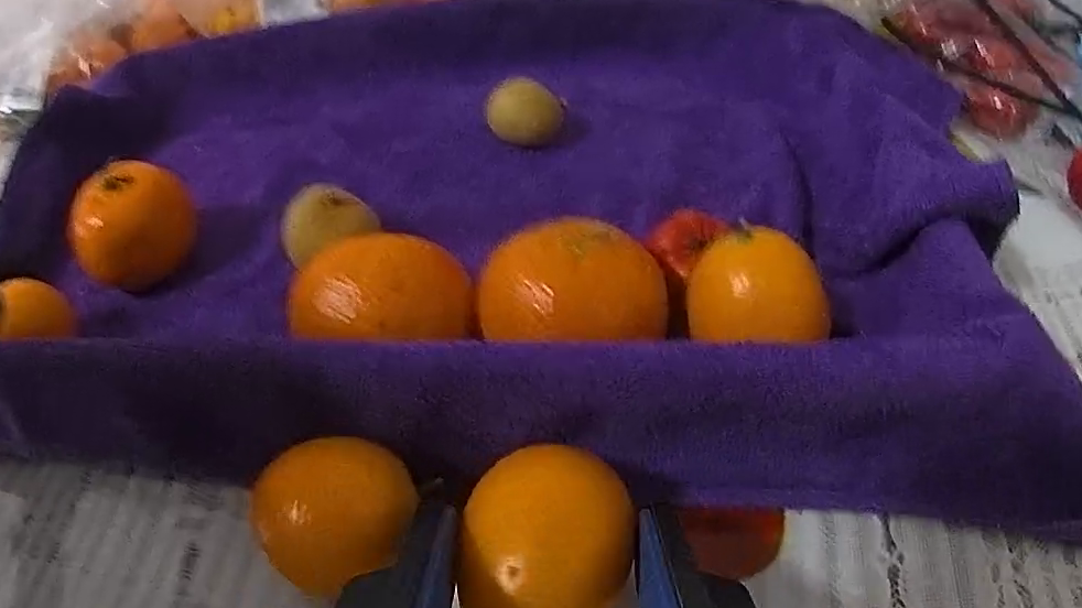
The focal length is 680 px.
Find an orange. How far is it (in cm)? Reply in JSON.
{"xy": [573, 278], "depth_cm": 14.0}
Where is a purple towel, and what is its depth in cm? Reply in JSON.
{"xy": [738, 108], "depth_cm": 23.5}
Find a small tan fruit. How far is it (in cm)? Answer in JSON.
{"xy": [322, 217], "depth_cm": 17.4}
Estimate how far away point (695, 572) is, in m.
0.094
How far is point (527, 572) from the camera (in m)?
0.102
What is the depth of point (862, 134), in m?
0.180
